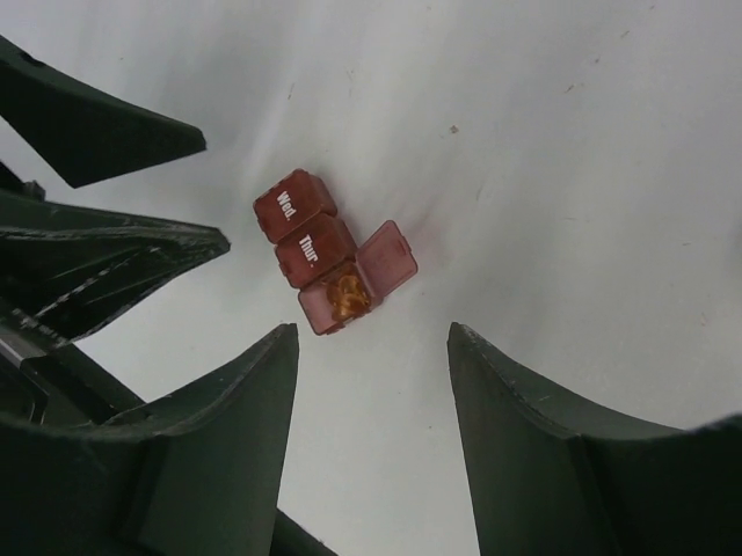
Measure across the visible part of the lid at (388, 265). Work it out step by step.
True size ~ 2.7 cm
Edges: (371, 236), (400, 285)
Size in pixels = sqrt((400 - 371)**2 + (285 - 236)**2) = 57 px
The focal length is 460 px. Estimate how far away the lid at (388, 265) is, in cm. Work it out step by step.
Depth = focal length * true size / size in pixels = 460 * 2.7 / 57 = 21.8 cm
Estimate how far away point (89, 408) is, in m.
0.347
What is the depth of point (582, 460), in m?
0.054
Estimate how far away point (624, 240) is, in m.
0.204
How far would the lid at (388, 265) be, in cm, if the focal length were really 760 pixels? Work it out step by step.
Depth = focal length * true size / size in pixels = 760 * 2.7 / 57 = 36.0 cm
